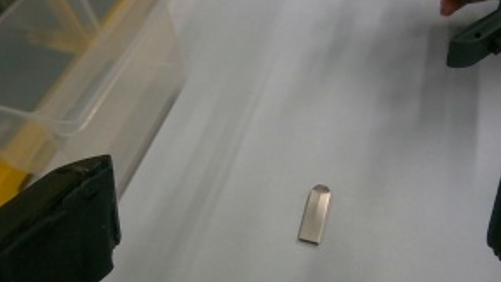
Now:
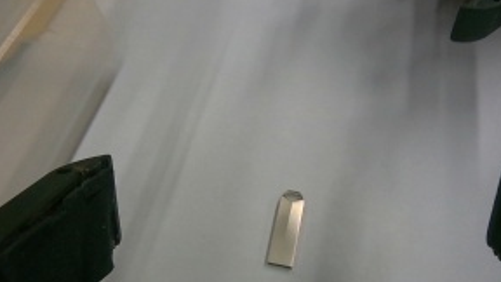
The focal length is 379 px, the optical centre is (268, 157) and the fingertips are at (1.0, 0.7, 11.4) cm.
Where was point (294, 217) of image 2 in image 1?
[321, 206]
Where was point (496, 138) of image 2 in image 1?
[494, 150]
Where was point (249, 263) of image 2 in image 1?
[284, 239]
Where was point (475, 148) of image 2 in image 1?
[474, 158]
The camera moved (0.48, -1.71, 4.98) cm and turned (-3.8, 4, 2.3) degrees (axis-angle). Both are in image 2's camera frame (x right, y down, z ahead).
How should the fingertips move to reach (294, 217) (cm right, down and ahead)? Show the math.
In image 1: (321, 206)
Lens distortion: small
Corrected for the turn = (321, 206) rotated by (3.8, -4, -2.3) degrees = (295, 179)
Disparity in y = 179 - 217 = -38 px
Pixels from centre = 179 - 157 = 22 px
Depth = (focal length * move down - pixels from centre * move ahead) / disparity = (379 * (-1.71) - 22 * 4.98) / (-38) = (-648.09 - 109.56) / (-38) = -757.65 / (-38) = 19.9 cm
Right of the camera = (x - centre x) * depth / focal length = (294 - 268) * 19.9 / 379 = 1.4 cm
Down from the camera = (y - centre y) * depth / focal length = (217 - 157) * 19.9 / 379 = 3.2 cm
Offset = (right, down, depth) - fingertips = (1.4, 3.2, 19.9) - (1.0, 0.7, 11.4) = (0.4, 2.5, 8.5) cm
If I closed now, would that point be between the fingertips? no
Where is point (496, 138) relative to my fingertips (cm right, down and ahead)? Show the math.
In image 1: (494, 150)
Lens distortion: small
Corrected for the turn = (494, 150) rotated by (3.8, -4, -2.3) degrees = (459, 117)
Disparity in x = 459 - 496 = -37 px
Pixels from centre = 459 - 268 = 191 px
Depth = (focal length * move right - pixels from centre * move ahead) / disparity = (379 * 0.48 - 191 * 4.98) / (-37) = (181.92 - 951.18) / (-37) = -769.26 / (-37) = 20.8 cm
Right of the camera: about 12.7 cm
Down from the camera: about -1.0 cm
Offset = (right, down, depth) - fingertips = (12.7, -1.0, 20.8) - (1.0, 0.7, 11.4) = (11.7, -1.7, 9.4) cm
If I closed now, would that point be between the fingertips? no
